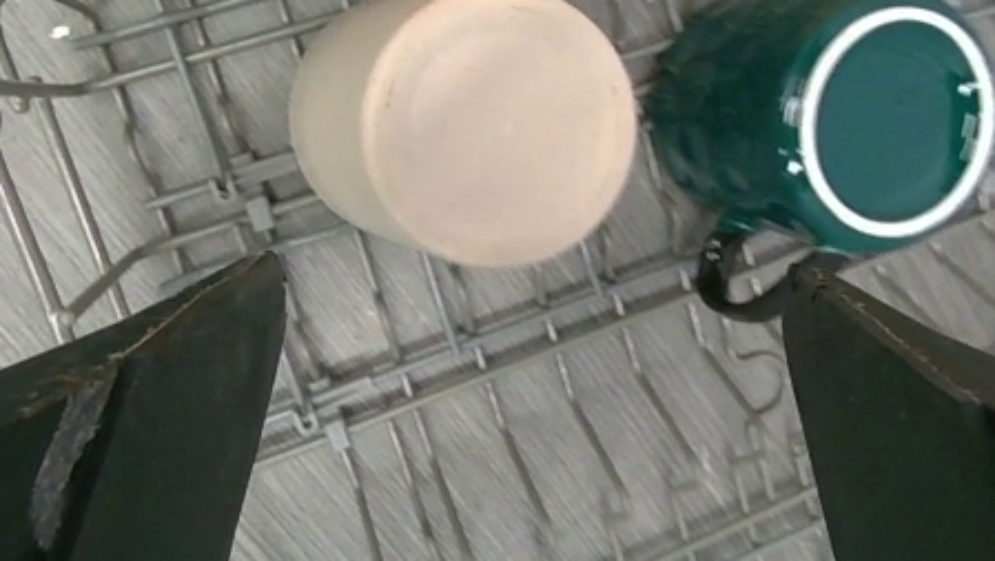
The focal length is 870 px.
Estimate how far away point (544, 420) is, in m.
0.34
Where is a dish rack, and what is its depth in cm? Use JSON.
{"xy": [535, 484], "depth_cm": 34.3}
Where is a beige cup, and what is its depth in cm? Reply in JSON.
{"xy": [462, 114], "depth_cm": 17.9}
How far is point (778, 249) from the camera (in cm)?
35.9
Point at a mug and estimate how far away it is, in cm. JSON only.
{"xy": [825, 114], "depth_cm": 25.1}
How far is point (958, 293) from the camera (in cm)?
38.6
